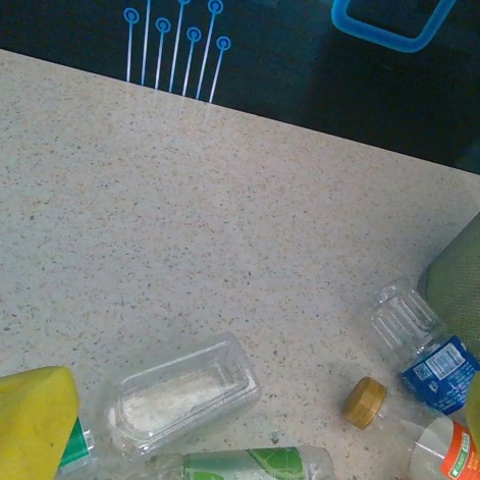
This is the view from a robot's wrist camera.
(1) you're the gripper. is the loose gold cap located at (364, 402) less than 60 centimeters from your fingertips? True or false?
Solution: true
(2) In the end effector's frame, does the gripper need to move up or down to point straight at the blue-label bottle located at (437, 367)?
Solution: down
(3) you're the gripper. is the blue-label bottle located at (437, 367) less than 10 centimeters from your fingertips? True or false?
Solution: false
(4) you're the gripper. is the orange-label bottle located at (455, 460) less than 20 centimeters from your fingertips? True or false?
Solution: false
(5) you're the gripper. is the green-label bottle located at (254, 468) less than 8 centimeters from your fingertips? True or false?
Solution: false
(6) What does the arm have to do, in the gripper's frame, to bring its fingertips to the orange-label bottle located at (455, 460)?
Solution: 13.8 centimeters right, 20.3 centimeters down, 12.2 centimeters forward
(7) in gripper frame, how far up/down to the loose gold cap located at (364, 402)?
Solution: 18.1 centimeters down
